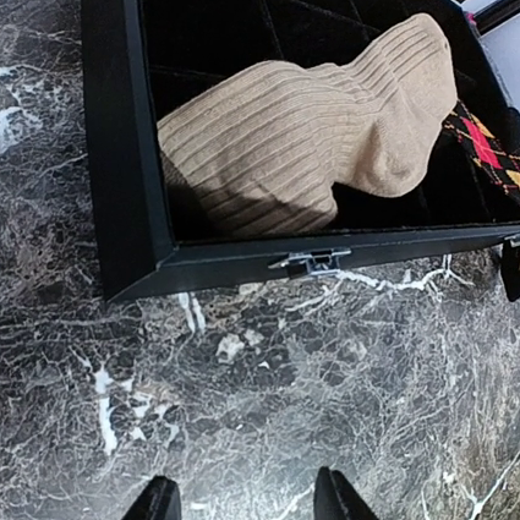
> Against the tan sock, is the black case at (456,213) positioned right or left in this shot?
right
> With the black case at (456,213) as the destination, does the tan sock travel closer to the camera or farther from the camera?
farther
